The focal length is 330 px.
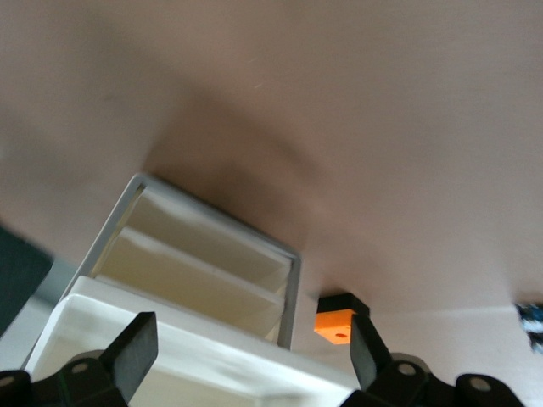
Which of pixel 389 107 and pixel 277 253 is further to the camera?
pixel 277 253

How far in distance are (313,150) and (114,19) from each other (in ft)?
0.754

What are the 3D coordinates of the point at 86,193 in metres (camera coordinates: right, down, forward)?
(-0.303, -0.022, 0.529)

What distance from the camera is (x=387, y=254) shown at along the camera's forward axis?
0.490 meters

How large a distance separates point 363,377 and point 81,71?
0.391 m

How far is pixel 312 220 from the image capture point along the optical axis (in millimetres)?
464

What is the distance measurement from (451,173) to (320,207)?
6.33 inches

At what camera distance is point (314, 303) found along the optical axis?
66.4cm

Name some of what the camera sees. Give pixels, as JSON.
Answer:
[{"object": "drawer", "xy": [212, 360]}]

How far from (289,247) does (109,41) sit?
35.9 centimetres

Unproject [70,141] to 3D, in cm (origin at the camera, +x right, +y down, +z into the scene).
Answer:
(-27.3, -8.9, 43.9)

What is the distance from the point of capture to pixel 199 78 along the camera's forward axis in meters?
0.326

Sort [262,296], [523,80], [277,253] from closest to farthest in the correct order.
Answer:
[523,80] → [262,296] → [277,253]

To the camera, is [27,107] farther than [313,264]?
No

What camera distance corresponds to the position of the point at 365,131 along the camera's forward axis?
1.100 feet

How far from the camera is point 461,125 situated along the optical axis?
308 millimetres

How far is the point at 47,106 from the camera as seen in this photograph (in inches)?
15.68

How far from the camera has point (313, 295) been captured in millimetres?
639
